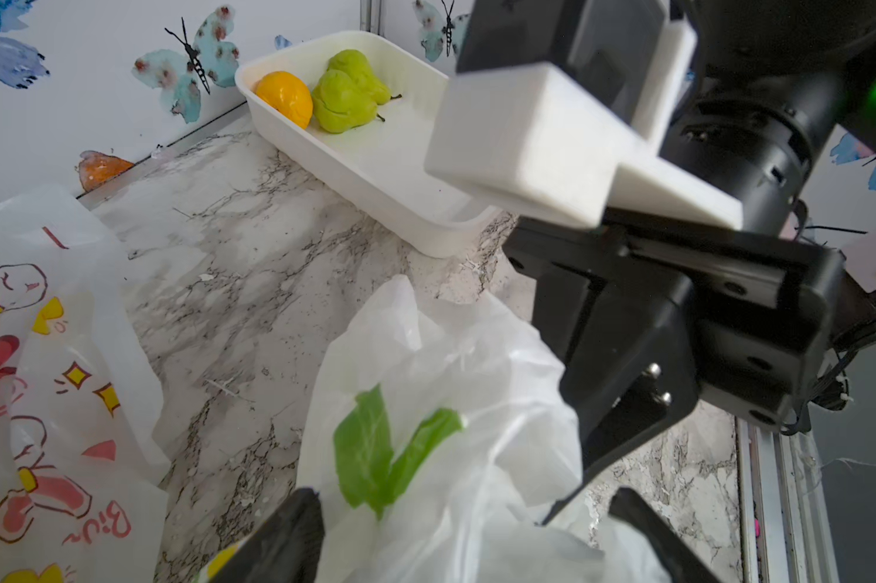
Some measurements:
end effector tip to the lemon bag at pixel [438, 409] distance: 27mm.
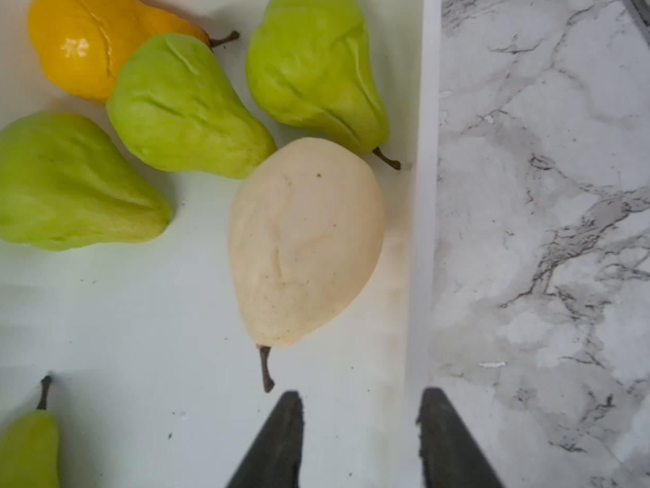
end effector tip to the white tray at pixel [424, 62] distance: 124mm.
